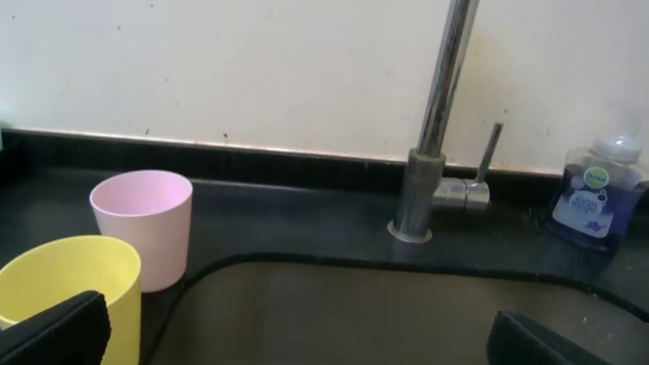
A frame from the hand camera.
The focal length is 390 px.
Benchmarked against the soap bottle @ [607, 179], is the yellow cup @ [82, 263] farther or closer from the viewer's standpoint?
closer
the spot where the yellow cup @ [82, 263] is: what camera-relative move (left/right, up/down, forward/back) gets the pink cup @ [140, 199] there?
1.1 centimetres to the left, 3.9 centimetres down, 7.0 centimetres back
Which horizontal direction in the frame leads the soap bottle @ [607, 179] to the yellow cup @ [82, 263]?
left
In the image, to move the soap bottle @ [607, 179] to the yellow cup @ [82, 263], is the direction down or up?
down
